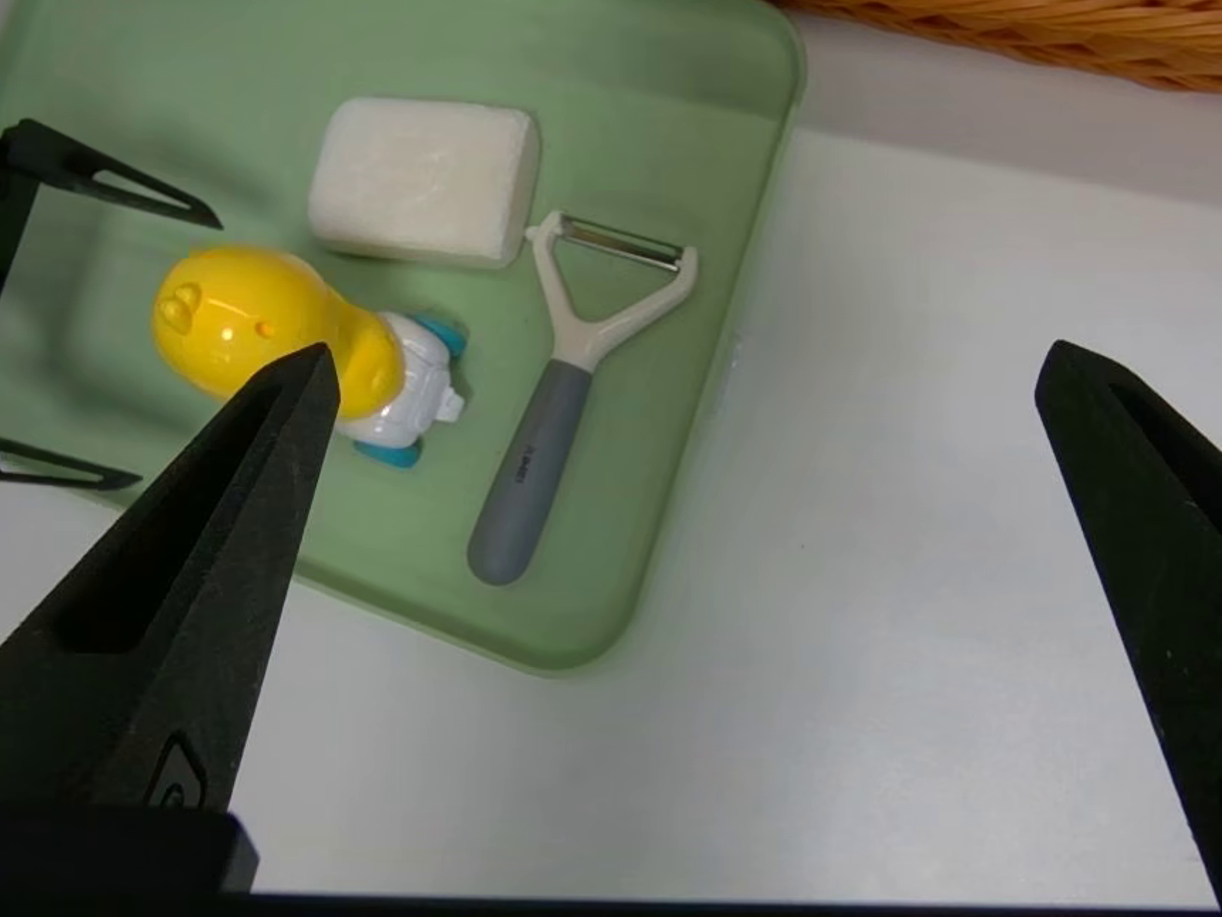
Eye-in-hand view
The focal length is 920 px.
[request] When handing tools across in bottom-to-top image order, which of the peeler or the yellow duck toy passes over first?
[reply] The peeler
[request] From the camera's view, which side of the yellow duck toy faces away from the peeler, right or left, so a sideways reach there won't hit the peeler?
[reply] Left
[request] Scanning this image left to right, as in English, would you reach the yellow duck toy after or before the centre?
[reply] Before
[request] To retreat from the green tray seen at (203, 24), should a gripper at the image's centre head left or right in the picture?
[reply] Right
